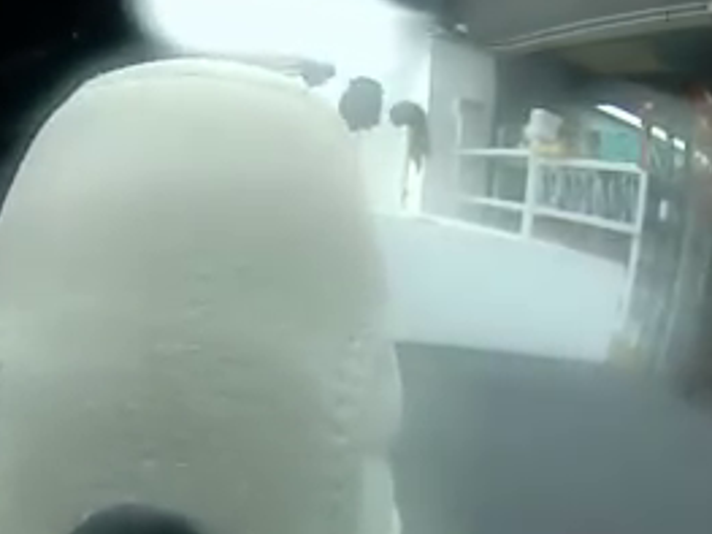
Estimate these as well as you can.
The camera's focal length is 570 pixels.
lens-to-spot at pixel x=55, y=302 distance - 0.07 m.
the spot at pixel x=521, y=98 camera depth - 4.93 m.
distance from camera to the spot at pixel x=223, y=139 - 0.08 m.
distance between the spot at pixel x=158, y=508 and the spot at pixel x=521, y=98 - 5.35 m.
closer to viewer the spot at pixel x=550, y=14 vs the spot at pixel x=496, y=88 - The spot at pixel x=550, y=14.
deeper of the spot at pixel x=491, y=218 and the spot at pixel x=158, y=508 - The spot at pixel x=491, y=218.
